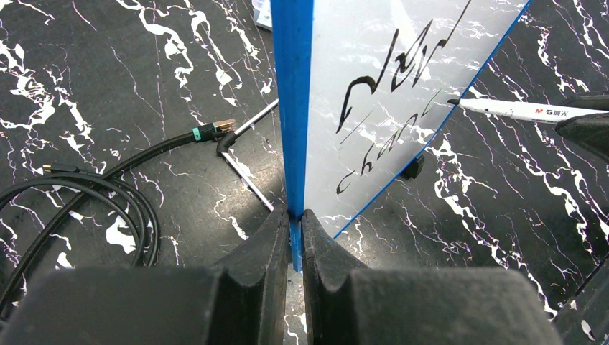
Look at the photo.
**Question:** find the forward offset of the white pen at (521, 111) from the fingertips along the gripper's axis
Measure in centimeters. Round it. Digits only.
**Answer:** 6

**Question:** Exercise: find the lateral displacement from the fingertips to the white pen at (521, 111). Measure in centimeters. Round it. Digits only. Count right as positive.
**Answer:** 13

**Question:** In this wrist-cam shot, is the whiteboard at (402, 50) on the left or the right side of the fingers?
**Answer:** right

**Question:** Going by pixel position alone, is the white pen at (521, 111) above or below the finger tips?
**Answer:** above

